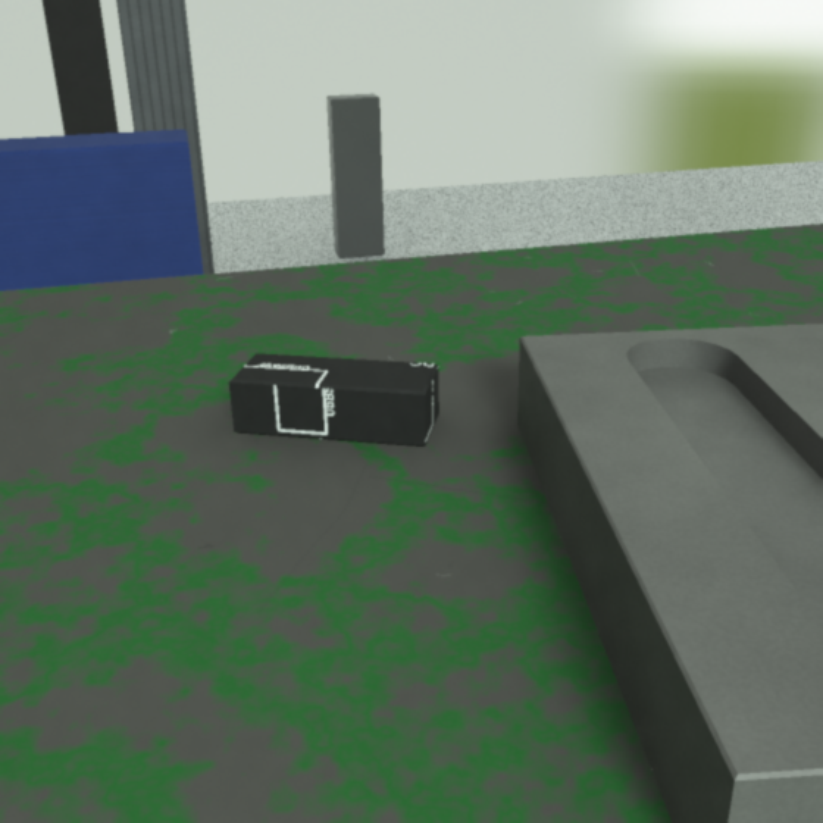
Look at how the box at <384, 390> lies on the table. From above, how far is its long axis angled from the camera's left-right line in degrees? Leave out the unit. 11
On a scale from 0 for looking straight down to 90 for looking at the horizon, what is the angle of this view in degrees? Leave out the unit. 65
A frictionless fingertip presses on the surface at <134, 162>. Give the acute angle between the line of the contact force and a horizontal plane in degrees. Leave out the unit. 0
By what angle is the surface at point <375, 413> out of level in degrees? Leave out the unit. 90
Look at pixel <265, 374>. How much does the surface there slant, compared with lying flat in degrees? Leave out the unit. 1
